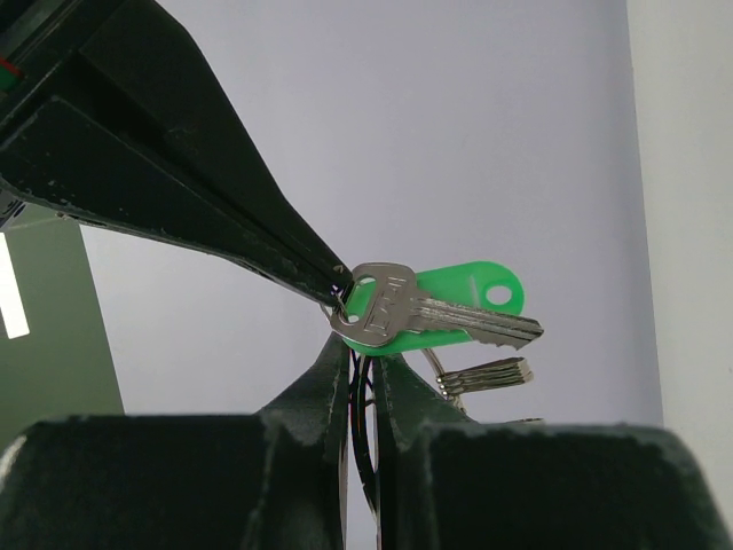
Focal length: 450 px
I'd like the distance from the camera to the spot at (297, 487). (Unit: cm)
~4 centimetres

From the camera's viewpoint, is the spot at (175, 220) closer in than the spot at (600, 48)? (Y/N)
Y

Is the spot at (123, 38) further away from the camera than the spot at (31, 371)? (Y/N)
N

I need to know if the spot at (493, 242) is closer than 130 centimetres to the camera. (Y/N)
Y

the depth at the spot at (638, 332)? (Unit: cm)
~66 centimetres

